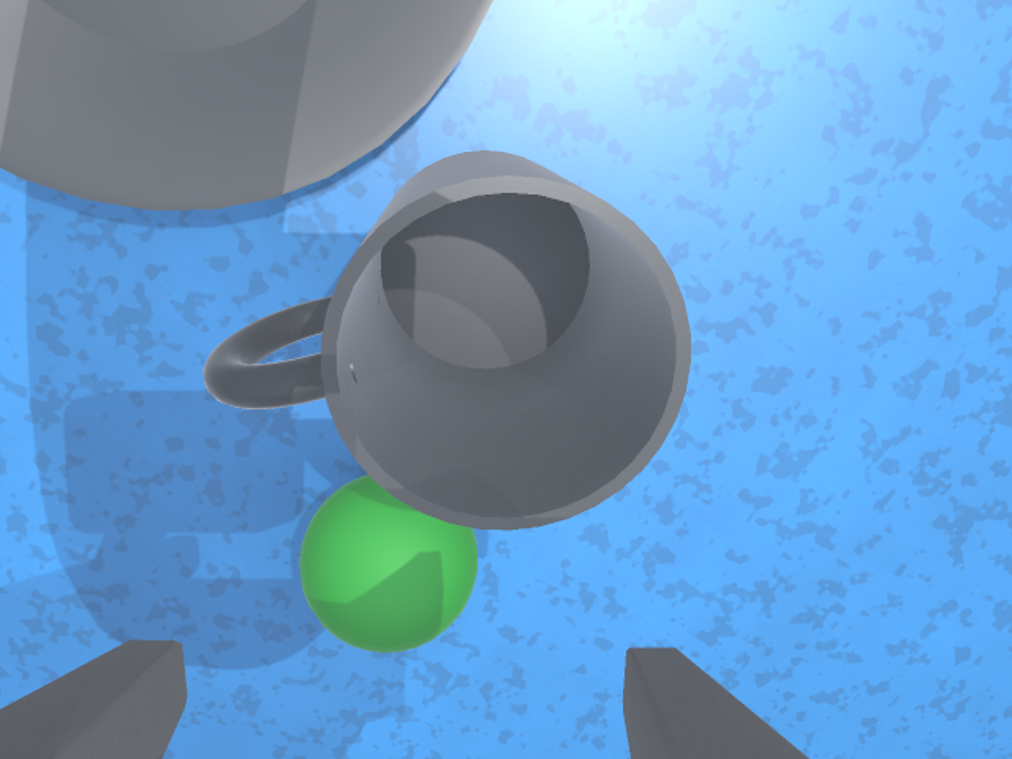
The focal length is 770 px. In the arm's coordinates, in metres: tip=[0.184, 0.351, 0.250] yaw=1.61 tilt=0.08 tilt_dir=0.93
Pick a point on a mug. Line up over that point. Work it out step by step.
Mug: at (486, 347)
Going straight down, the gripper lands at: (432, 337)
Offset right in the image ≈ 0.017 m
Offset up in the image ≈ -0.004 m
Image right, in the arm's axes = (cos(yaw), sin(yaw)) = (cos(1.61), sin(1.61)) = (-0.039, 0.999)
Image up, in the arm's axes = (-sin(yaw), cos(yaw)) = (-0.999, -0.039)
Move = offset right * image right + offset up * image up = 0.017 * (-0.039, 0.999) + (-0.004) * (-0.999, -0.039) = (0.003, 0.017) m
Goal = tip + move = (0.184, 0.351) + (0.003, 0.017) = (0.187, 0.368) m
Length of the move = sqrt(0.003^2 + 0.017^2) = 0.017 m
Lined up before moving (within 0.02 m)? 0.017 < 0.02, so yes
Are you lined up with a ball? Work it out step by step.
Ball: at (385, 570)
Going straight down, the gripper lands at: (432, 337)
Offset right in the image ≈ -0.013 m
Offset up in the image ≈ -0.056 m
Image right, in the arm's axes = (cos(yaw), sin(yaw)) = (cos(1.61), sin(1.61)) = (-0.039, 0.999)
Image up, in the arm's axes = (-sin(yaw), cos(yaw)) = (-0.999, -0.039)
Move = offset right * image right + offset up * image up = -0.013 * (-0.039, 0.999) + (-0.056) * (-0.999, -0.039) = (0.056, -0.011) m
Goal = tip + move = (0.184, 0.351) + (0.056, -0.011) = (0.240, 0.340) m
Length of the move = sqrt(0.056^2 + (-0.011)^2) = 0.057 m
Lined up (within 0.02 m)? 0.057 >= 0.02, so no
